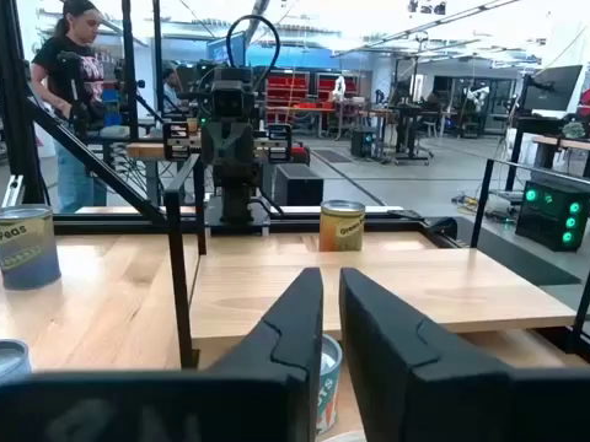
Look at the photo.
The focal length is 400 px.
Question: By what amount is point (x=393, y=98) deeper than point (x=564, y=231) in mm? Tell me briefly.
Answer: Looks like 1657 mm.

Question: camera to point (x=465, y=119) distance pls
(in mm) Tell me briefly.
Answer: About 5158 mm from the camera.

Question: Give an estimate of the distance between point (x=36, y=349) and point (x=141, y=246). (in mm) Tell me briefly.
Answer: It's about 290 mm.

Question: Compare the depth of point (x=141, y=246) and point (x=36, y=349). Which is farther? Tell me briefly.
Answer: That's point (x=141, y=246).

